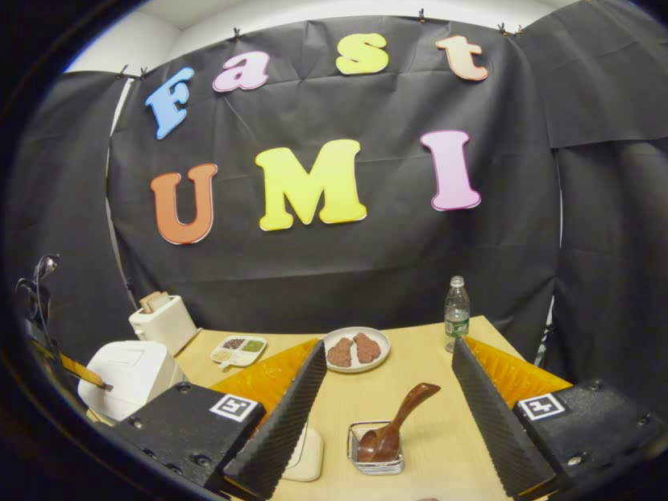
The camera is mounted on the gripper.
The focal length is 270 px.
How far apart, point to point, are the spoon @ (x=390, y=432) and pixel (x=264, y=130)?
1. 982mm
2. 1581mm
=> 1
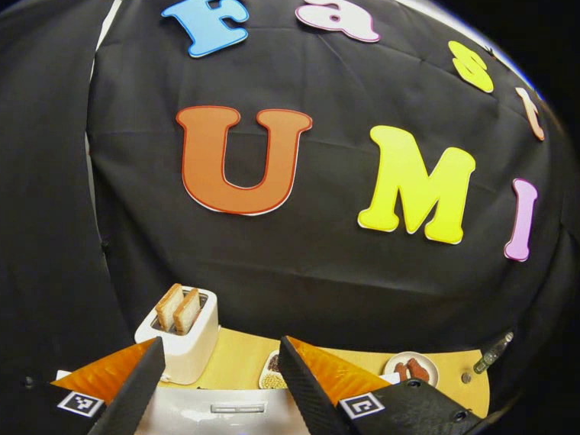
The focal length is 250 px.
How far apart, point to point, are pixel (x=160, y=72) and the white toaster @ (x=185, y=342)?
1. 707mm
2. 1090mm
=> 1
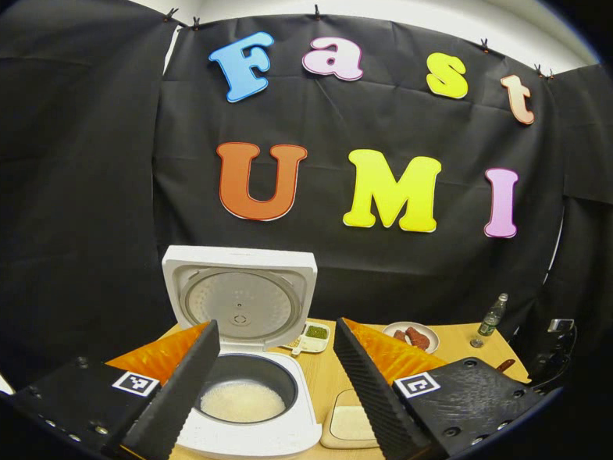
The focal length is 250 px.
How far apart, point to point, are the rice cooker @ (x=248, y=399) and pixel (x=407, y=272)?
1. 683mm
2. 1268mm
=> 1
